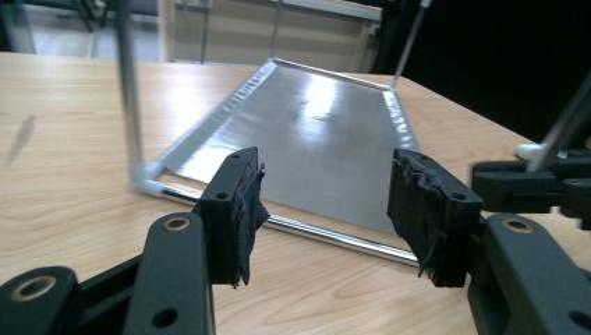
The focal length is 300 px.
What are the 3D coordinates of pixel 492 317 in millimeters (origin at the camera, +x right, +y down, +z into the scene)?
(42, 32, 64)

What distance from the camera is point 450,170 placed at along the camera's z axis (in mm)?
380

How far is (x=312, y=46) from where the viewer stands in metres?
1.828

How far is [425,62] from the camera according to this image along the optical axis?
1448 mm

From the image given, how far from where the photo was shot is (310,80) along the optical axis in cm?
58.4

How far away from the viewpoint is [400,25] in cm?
153.7

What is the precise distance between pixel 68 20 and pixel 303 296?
3.631 meters

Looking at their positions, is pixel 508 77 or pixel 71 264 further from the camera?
pixel 508 77

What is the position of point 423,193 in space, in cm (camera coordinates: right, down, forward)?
(3.6, 0.7, 8.5)

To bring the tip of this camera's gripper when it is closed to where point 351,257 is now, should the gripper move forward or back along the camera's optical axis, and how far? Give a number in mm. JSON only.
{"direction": "forward", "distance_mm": 115}

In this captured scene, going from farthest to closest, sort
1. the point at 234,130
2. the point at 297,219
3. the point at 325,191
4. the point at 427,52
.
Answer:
1. the point at 427,52
2. the point at 234,130
3. the point at 325,191
4. the point at 297,219

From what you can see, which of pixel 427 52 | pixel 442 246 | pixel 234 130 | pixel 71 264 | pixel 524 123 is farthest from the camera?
pixel 427 52

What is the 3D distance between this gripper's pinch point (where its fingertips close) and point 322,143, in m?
0.265

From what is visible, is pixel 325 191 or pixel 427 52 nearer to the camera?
pixel 325 191

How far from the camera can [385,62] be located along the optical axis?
64.36 inches

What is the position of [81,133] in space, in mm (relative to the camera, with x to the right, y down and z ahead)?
(-204, -33, 287)

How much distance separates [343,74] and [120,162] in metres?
0.509

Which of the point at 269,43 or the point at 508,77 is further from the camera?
the point at 269,43

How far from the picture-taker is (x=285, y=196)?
27.2 cm

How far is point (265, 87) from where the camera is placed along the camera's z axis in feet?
1.629

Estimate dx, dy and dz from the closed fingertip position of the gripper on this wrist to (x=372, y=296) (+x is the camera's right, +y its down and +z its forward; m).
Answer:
(0.042, 0.084, 0.090)

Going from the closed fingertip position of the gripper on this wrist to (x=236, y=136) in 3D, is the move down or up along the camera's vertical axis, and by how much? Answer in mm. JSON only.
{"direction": "up", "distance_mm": 38}

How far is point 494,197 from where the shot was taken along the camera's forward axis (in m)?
0.184

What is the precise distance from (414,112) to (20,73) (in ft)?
1.903

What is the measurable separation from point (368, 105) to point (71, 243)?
1.515 ft

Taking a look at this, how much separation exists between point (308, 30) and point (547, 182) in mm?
1787

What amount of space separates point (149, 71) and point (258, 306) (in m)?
0.406
